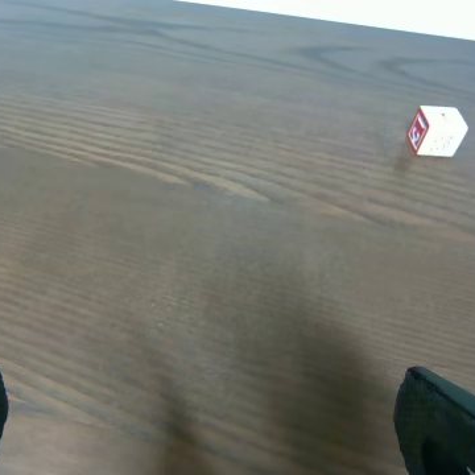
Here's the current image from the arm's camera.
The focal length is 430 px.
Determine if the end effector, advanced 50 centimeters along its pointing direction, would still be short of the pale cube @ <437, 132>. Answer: no
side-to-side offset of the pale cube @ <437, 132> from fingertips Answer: 7.5 inches right
